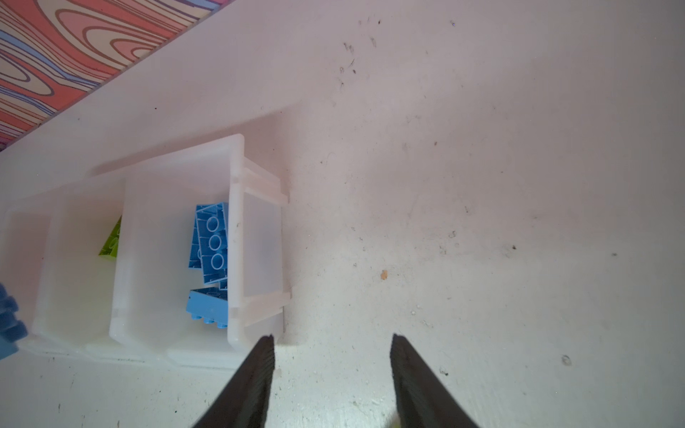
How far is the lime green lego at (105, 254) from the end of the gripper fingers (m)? 0.317
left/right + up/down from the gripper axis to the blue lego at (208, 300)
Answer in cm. left by 11.0, then down by 8.2
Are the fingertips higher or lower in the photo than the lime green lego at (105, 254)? lower
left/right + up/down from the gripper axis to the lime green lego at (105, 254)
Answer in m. left by 0.257, then down by 0.079
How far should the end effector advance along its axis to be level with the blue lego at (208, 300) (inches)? 4.1
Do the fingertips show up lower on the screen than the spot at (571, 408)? no
